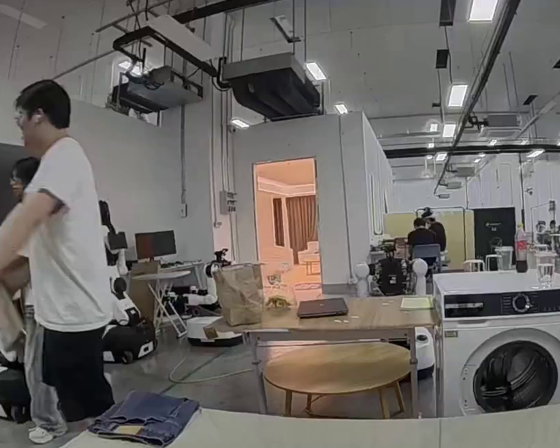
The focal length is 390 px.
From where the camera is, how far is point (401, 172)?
25.999 ft

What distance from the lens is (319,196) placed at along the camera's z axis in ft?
20.888

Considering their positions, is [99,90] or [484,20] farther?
[99,90]

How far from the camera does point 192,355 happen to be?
3.552 metres

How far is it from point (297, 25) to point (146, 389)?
21.409 ft

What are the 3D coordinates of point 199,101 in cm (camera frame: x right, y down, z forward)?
(-138.9, -201.1, 625.9)

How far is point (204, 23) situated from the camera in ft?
19.245

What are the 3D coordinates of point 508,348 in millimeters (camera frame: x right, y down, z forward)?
(811, 445, 1170)

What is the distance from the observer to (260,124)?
6643 millimetres

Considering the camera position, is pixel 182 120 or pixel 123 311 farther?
pixel 182 120

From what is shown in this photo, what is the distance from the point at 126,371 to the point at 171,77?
12.828ft

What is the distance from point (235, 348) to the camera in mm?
3734

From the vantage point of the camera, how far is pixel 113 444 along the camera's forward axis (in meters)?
0.867

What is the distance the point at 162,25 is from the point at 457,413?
4226mm

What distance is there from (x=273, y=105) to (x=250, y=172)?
1.255 metres

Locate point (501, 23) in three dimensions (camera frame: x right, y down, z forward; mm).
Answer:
(2526, -2579, 3849)

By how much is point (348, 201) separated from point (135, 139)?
3473 millimetres

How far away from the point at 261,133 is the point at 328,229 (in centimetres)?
202.7

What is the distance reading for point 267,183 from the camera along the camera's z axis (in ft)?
22.674

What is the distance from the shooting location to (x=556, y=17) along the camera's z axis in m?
5.377

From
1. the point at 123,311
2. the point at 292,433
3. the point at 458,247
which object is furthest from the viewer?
the point at 458,247

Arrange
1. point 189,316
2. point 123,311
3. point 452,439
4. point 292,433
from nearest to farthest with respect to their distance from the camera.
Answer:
point 452,439 → point 292,433 → point 123,311 → point 189,316

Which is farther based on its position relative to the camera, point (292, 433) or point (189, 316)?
point (189, 316)
